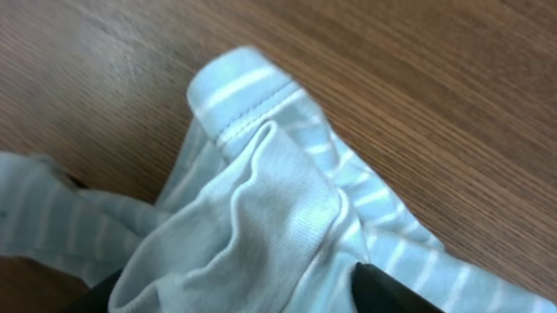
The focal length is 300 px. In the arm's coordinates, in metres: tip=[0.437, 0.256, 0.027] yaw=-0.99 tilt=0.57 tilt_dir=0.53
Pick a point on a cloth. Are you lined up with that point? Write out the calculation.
Cloth: pixel (276, 210)
Going straight down, the gripper lands at: (256, 276)
Gap right in the image: about 0.005 m
Gap up in the image: about 0.021 m
Image right, in the arm's axes = (cos(yaw), sin(yaw)) = (cos(-0.99), sin(-0.99)) = (0.549, -0.836)
Image up, in the arm's axes = (-sin(yaw), cos(yaw)) = (0.836, 0.549)
Move = gap right * image right + gap up * image up = 0.005 * (0.549, -0.836) + 0.021 * (0.836, 0.549) = (0.020, 0.007) m
Goal = tip + move = (0.437, 0.256) + (0.020, 0.007) = (0.457, 0.263) m
Distance to move = sqrt(0.020^2 + 0.007^2) = 0.021 m
Lined up (within 0.02 m)? 0.021 >= 0.02, so no
